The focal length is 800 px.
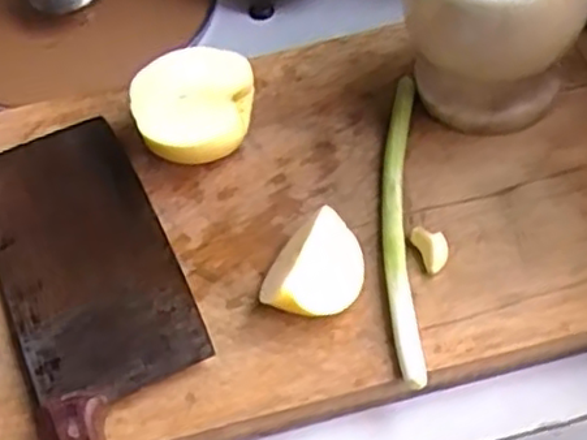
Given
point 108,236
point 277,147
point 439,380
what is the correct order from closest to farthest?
point 439,380
point 108,236
point 277,147

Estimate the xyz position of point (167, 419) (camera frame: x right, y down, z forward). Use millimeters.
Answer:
(-70, 110, 444)

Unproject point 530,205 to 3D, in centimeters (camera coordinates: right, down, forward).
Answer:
(15.1, -1.0, 50.6)

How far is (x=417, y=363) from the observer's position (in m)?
0.44

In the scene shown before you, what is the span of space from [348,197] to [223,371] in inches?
5.77

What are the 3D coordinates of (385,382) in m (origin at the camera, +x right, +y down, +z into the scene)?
(0.051, 0.090, 0.445)

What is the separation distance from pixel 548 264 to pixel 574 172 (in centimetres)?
7.6

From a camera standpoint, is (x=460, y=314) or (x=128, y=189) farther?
(x=128, y=189)

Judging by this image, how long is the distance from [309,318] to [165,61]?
203mm

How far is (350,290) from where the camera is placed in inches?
17.88

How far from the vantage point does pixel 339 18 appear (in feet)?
2.26

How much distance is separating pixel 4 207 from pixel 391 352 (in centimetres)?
27.5

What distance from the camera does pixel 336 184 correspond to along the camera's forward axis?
0.53 metres

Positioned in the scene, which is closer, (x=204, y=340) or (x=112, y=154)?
(x=204, y=340)

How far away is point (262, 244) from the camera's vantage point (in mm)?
508

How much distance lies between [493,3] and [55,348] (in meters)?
0.32

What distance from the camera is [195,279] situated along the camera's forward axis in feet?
1.64

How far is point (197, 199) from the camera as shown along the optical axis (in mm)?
537

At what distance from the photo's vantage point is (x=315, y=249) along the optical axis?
1.515 feet

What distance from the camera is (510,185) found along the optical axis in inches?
20.33

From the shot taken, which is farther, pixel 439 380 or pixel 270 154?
pixel 270 154

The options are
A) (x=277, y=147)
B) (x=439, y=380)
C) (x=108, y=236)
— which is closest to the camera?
(x=439, y=380)

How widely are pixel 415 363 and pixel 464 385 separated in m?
0.05
